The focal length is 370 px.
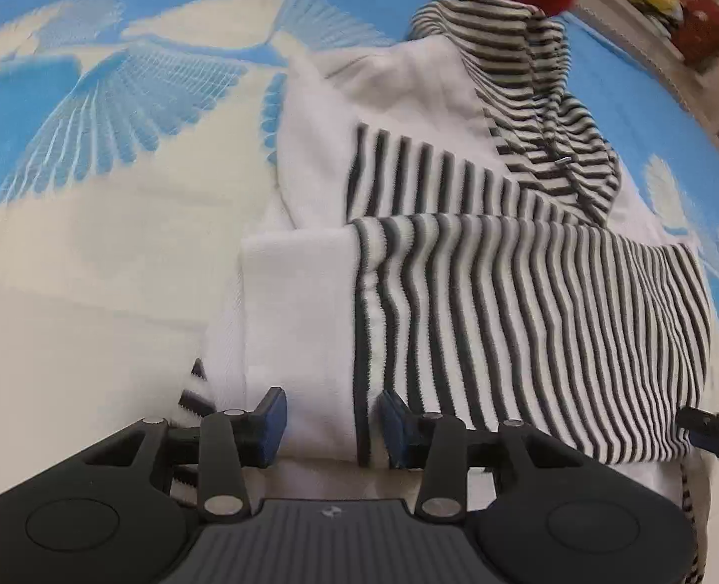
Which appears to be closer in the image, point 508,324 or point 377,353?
point 377,353

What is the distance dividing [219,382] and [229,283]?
1.94 inches

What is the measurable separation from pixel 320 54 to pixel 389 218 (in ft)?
0.535

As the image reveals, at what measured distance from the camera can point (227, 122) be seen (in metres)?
0.213

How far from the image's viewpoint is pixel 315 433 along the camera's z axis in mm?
143

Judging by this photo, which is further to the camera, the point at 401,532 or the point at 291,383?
the point at 291,383

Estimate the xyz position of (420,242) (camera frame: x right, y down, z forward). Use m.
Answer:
(0.031, -0.025, 0.187)

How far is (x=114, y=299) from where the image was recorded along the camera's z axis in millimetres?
157

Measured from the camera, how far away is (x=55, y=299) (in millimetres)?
146

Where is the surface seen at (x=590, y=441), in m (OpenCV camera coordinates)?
(0.148, 0.091, 0.185)

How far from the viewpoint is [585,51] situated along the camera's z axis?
49.1cm

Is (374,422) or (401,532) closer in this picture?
(401,532)

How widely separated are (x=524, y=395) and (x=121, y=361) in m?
0.210

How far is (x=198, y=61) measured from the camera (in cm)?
22.8

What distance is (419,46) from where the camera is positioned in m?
0.230

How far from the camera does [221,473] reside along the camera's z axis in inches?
2.62

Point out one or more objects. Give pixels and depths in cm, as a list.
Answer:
- hood (539, 109): 30.0 cm

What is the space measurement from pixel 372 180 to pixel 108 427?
190 millimetres
